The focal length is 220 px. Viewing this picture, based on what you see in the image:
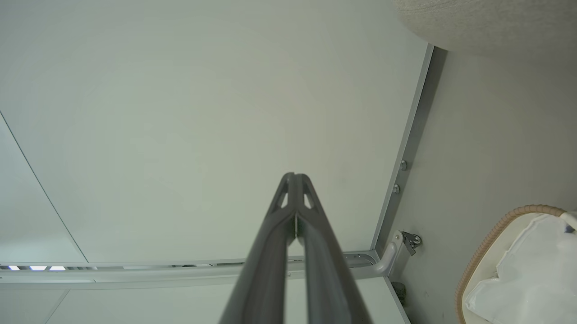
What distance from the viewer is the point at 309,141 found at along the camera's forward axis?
2.209 ft

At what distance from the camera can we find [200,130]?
619 millimetres

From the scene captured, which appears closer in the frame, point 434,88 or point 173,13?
point 173,13

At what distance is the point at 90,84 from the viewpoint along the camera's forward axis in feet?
1.74

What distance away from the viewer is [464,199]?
556 mm

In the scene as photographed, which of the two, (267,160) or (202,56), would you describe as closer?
(202,56)

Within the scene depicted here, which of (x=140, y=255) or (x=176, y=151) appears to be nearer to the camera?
(x=176, y=151)

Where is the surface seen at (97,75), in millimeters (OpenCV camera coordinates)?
(-468, -212, 522)

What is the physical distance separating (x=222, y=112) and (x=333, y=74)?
314 mm

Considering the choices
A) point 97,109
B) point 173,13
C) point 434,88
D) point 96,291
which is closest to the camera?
point 173,13

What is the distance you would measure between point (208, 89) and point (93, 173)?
44.3 cm

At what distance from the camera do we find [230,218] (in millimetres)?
777

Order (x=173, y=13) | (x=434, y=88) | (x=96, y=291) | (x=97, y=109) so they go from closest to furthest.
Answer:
(x=173, y=13) < (x=97, y=109) < (x=434, y=88) < (x=96, y=291)

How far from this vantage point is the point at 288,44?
545 millimetres

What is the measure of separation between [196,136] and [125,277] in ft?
2.03

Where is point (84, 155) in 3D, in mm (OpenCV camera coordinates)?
(-585, -17, 612)

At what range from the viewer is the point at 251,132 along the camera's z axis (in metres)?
0.64

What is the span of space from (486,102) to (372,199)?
44.0 centimetres

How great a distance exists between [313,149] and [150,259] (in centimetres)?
75.4

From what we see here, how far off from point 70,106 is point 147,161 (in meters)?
0.23

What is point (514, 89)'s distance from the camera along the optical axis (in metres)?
0.43

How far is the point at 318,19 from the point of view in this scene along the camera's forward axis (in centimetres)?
52.4

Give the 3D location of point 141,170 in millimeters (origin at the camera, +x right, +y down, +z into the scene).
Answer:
(-439, 27, 654)
